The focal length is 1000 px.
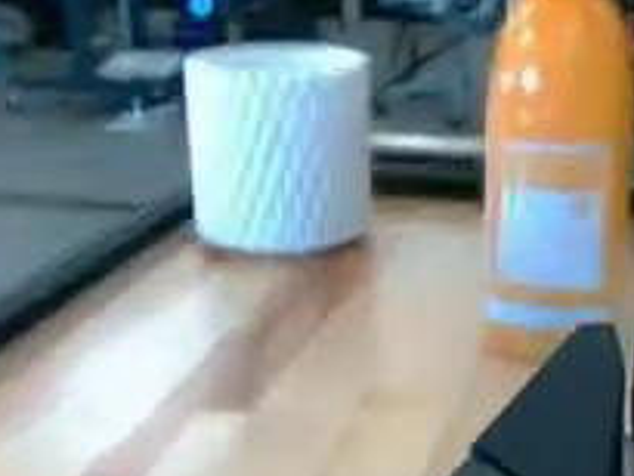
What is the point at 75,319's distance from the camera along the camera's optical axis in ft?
1.961

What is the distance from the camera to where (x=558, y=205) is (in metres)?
0.495

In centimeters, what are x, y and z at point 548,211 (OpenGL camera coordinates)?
(11.8, 1.3, -49.8)

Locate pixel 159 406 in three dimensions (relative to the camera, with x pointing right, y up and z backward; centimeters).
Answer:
(-7.0, -7.9, -50.3)

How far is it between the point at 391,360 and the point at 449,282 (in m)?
0.099

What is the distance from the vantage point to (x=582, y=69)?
0.476 metres

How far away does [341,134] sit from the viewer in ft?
2.230

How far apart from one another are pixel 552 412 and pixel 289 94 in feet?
1.935

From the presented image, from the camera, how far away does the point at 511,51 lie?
1.622 feet

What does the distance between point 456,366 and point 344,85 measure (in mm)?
236

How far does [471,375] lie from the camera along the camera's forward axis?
0.502 m

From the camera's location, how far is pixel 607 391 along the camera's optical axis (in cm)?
8.3

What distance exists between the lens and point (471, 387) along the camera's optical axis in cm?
49.2

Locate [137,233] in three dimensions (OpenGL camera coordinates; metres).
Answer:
(-0.111, 0.004, -0.689)

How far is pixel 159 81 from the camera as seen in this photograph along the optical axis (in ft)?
14.130
